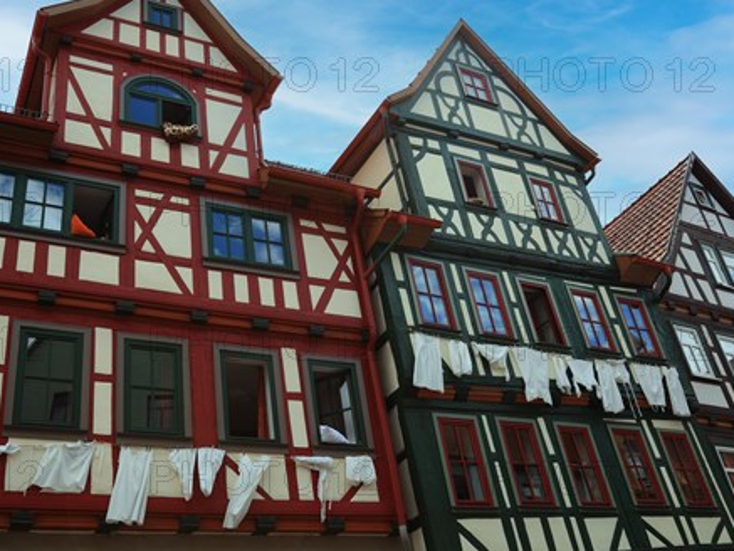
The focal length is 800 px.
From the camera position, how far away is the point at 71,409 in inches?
460

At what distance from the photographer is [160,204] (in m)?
14.5

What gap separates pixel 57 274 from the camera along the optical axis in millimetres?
12758

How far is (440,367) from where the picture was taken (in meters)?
15.2

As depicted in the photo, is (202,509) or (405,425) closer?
(202,509)

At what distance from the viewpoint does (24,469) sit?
10.9m

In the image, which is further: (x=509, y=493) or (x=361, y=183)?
(x=361, y=183)

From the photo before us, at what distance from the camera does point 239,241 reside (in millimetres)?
15078

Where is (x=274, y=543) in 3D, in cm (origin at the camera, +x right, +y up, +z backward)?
(-143, -413, -1233)

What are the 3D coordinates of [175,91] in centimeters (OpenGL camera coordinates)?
(-398, 382, -1627)

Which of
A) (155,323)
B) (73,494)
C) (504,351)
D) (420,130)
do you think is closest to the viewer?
(73,494)

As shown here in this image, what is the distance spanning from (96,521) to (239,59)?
1052cm

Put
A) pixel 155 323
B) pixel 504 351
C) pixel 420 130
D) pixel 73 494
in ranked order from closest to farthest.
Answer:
pixel 73 494
pixel 155 323
pixel 504 351
pixel 420 130

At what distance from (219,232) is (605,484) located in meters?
9.04

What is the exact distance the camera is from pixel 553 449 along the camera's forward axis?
16010mm

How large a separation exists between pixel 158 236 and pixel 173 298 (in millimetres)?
1308

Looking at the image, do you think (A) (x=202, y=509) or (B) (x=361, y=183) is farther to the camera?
(B) (x=361, y=183)

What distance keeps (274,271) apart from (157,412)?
376cm

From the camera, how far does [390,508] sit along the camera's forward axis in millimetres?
13581

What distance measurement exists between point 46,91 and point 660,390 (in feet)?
47.6

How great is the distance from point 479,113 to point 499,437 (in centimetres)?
939

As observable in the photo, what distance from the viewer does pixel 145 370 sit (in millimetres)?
12700

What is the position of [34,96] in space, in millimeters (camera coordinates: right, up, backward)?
(-7369, 3966, -17156)
